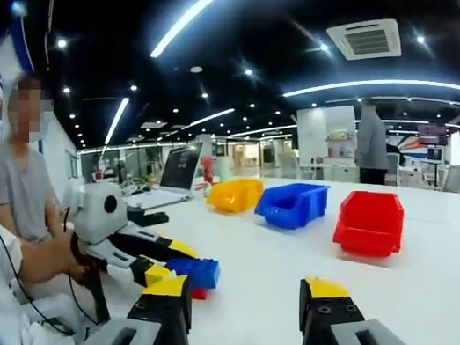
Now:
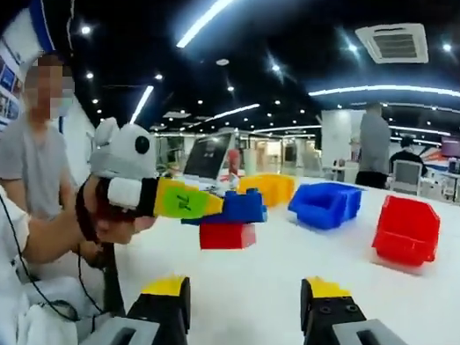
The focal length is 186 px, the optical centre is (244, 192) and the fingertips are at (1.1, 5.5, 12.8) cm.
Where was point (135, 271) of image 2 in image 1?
[119, 285]
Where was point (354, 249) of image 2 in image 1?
[321, 246]
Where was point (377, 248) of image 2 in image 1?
[342, 244]
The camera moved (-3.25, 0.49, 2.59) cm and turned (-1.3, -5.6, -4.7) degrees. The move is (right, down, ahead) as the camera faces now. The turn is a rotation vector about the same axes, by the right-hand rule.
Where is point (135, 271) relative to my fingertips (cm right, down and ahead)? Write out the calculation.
Match in image 1: (119, 285)
Lens distortion: too large to triangulate
Depth ≈ 20.1 cm
Right of the camera ≈ -14.7 cm
Down from the camera ≈ 10.6 cm
From the fingertips = (right, down, depth) − fingertips = (-14.7, 10.6, 20.1) − (1.1, 5.5, 12.8) = (-15.8, 5.1, 7.3) cm
Between the fingers? no
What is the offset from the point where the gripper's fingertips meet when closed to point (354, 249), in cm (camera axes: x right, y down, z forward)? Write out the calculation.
Match in image 1: (321, 246)
Lens distortion: too large to triangulate
Depth ≈ 26.7 cm
Right of the camera ≈ 18.9 cm
Down from the camera ≈ 9.7 cm
From the fingertips = (right, down, depth) − fingertips = (18.9, 9.7, 26.7) − (1.1, 5.5, 12.8) = (17.8, 4.2, 13.9) cm
Between the fingers? no
